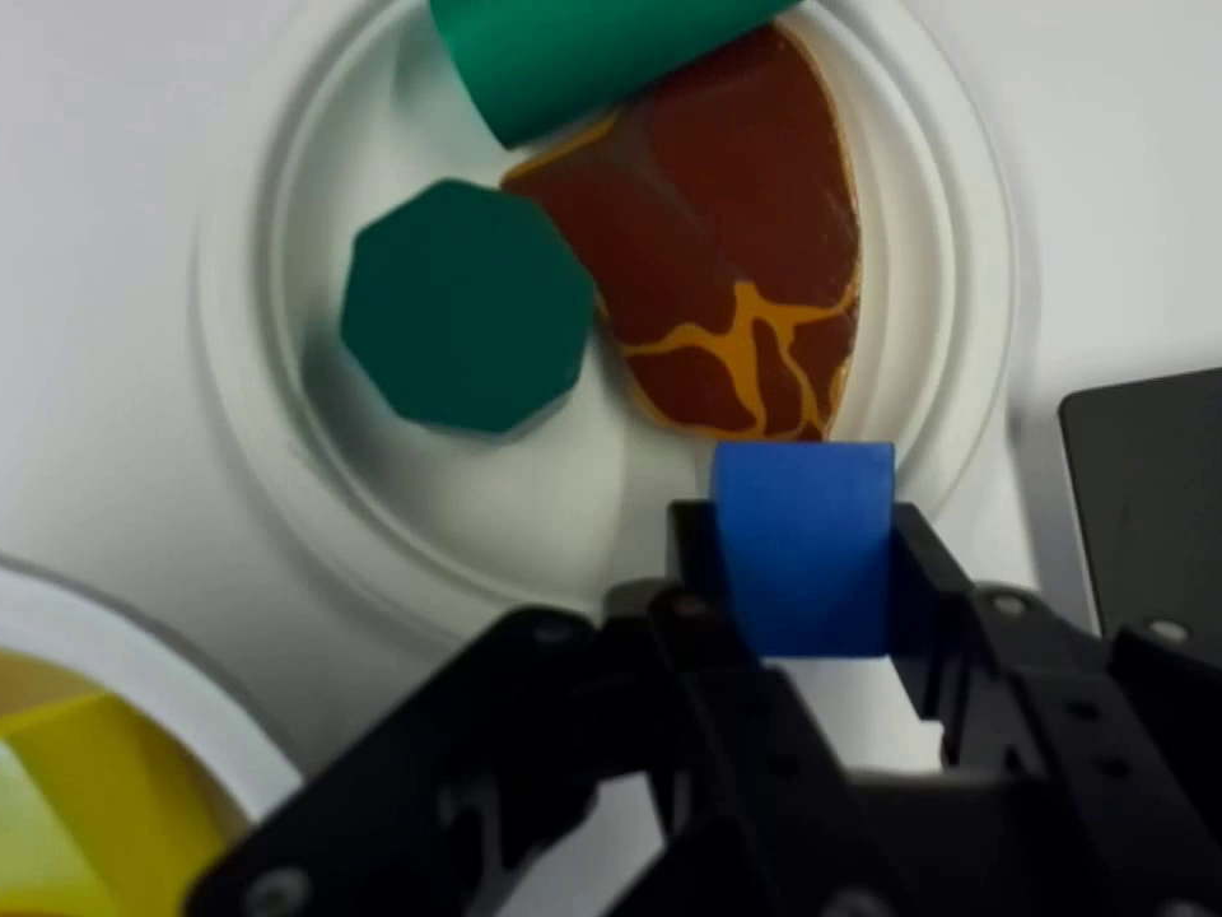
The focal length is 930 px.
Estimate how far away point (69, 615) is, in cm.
12.2
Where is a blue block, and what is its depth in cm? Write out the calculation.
Position in the image: (802, 494)
Edges: (801, 656), (803, 443)
Apparent size = √((803 − 801)² + (656 − 443)²) = 213 px
Physical size ≈ 3.4 cm
Depth = focal length × physical size / apparent size = 930 × 3.4 / 213 = 14.8 cm
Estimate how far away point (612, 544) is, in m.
0.18
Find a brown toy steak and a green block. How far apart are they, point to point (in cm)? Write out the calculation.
Brown toy steak: pixel (695, 195), depth ≈ 17.3 cm
Green block: pixel (469, 301), depth ≈ 15.3 cm
Offset across the image ≈ 4.5 cm
Depth offset = 17.3 − 15.3 = 2.0 cm
Total distance = √(offset across the image² + depth offset²) = √(4.5² + 2.0²) = 4.9 cm
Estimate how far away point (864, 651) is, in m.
0.15
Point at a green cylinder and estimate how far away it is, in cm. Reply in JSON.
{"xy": [554, 59], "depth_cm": 15.4}
